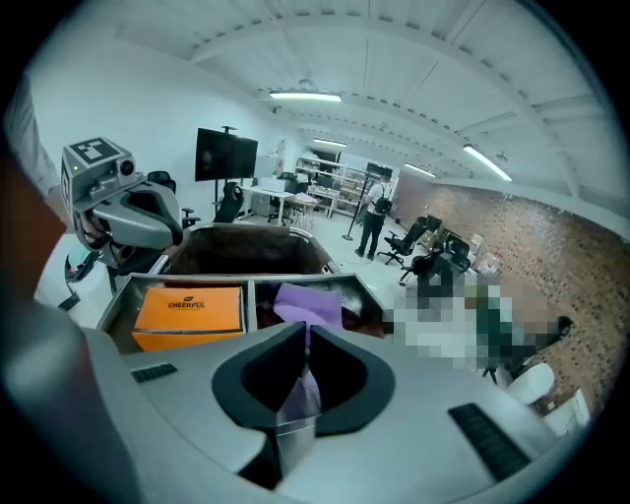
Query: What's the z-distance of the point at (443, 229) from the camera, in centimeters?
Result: 349.2 centimeters
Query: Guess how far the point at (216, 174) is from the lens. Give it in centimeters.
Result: 190.3 centimeters
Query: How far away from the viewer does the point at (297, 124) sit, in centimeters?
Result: 387.9 centimeters
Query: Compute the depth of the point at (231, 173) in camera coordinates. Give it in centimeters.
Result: 217.0 centimeters
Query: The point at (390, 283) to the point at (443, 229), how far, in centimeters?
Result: 304.1 centimeters
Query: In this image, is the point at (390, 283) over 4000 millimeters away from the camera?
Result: No
